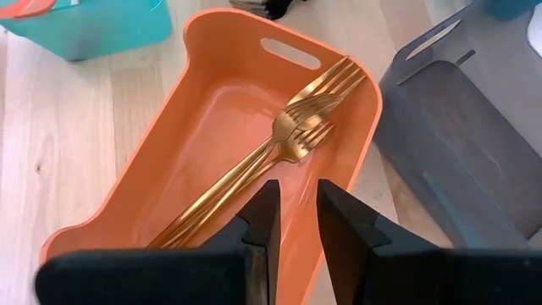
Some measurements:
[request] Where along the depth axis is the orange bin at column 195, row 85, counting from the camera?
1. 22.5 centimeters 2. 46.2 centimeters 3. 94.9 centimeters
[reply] 1
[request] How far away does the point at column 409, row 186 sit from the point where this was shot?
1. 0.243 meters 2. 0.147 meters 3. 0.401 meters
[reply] 1
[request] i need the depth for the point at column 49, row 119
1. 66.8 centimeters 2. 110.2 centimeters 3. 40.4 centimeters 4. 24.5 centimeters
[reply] 4
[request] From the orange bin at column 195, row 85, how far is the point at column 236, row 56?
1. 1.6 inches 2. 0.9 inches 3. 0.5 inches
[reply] 1
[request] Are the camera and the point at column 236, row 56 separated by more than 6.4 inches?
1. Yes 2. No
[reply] 1
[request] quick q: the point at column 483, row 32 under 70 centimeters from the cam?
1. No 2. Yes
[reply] 2
